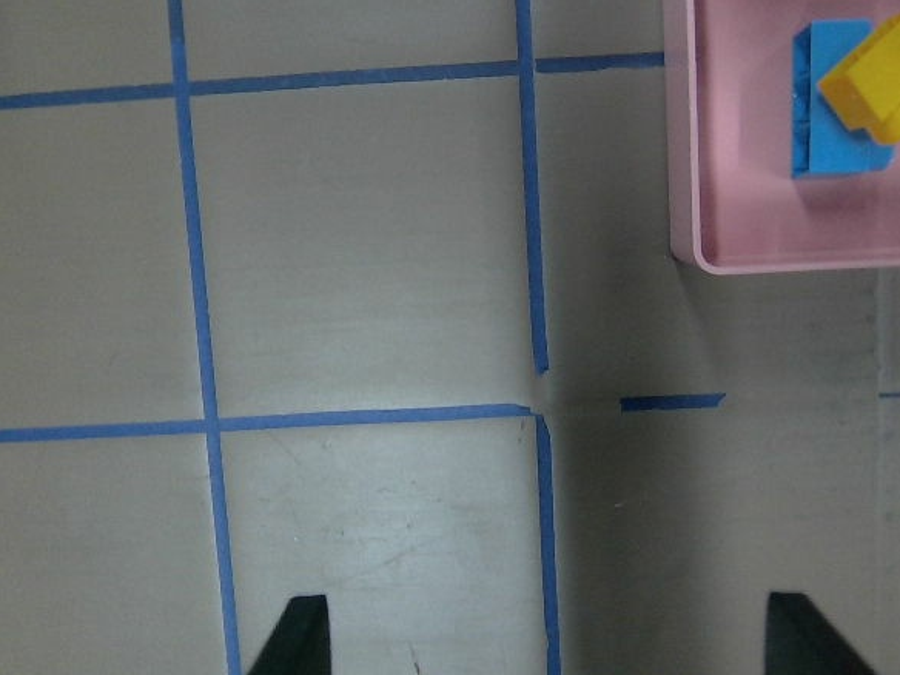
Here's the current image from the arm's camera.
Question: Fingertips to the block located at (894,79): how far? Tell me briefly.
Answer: Around 0.400 meters to the block located at (894,79).

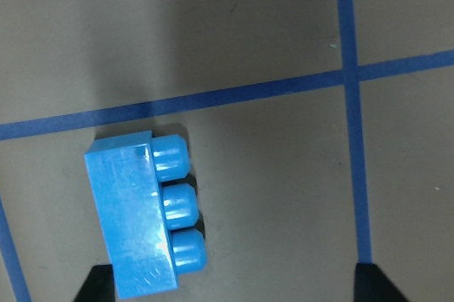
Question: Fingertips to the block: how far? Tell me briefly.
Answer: Around 0.083 meters to the block.

